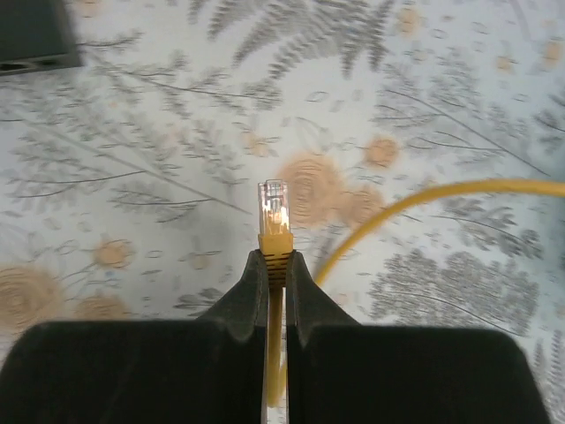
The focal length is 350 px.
camera-to-spot at <179, 66> distance: 18.4 cm
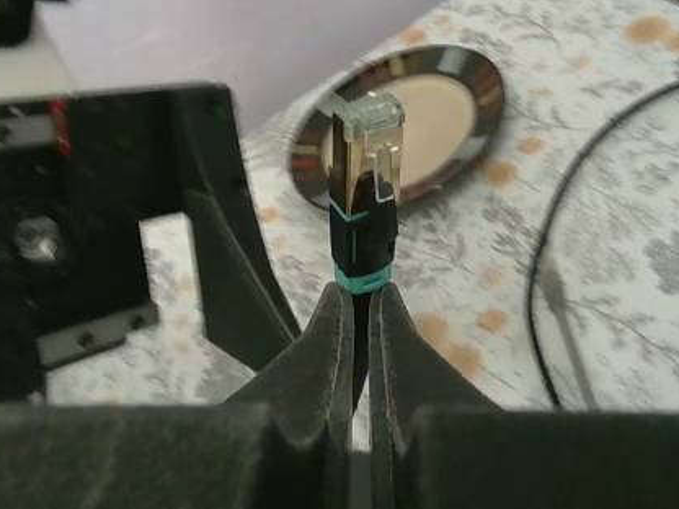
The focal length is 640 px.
camera-to-spot at <237, 248> distance: 22.5 cm
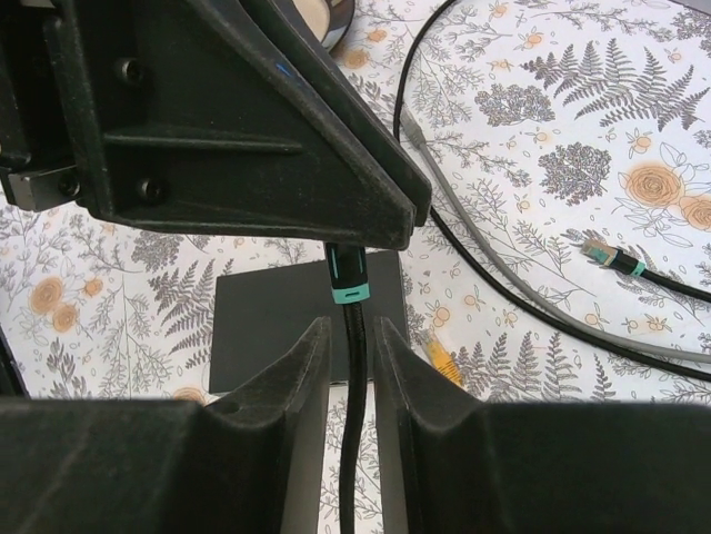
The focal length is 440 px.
camera-to-spot at <324, 385> distance: 12.6 cm
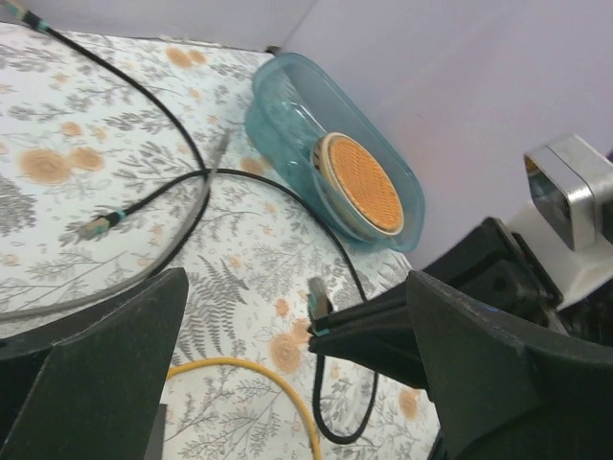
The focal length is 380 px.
camera-to-spot at <114, 311> distance: 9.8 cm
